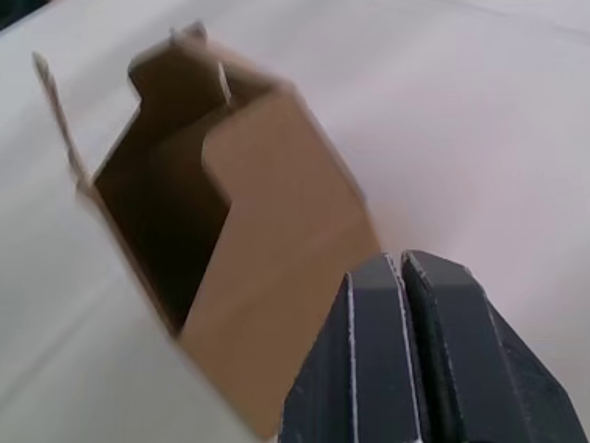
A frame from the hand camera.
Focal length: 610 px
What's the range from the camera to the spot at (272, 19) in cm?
Approx. 44.2 centimetres
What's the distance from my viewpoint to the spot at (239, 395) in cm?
Approx. 17.8 centimetres
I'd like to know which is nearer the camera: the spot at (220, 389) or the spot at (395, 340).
The spot at (395, 340)
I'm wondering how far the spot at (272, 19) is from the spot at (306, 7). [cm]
Approx. 2.6 centimetres
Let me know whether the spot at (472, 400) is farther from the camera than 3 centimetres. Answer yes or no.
Yes
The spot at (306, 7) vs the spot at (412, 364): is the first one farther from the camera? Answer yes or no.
Yes
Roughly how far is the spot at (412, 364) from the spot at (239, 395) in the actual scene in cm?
Approx. 12.0 centimetres
